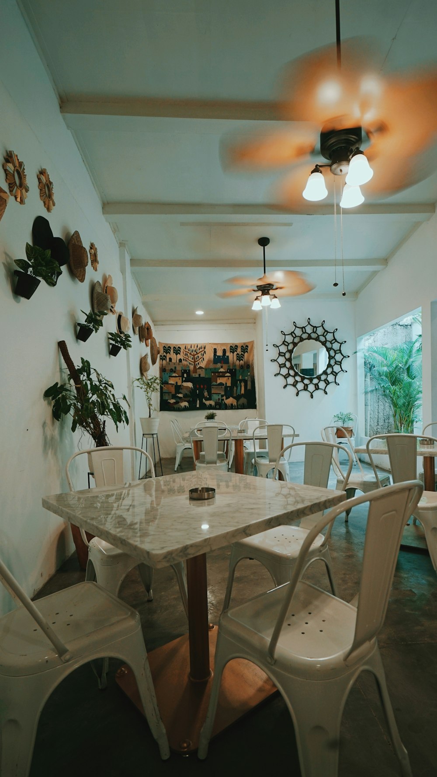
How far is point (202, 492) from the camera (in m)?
1.279
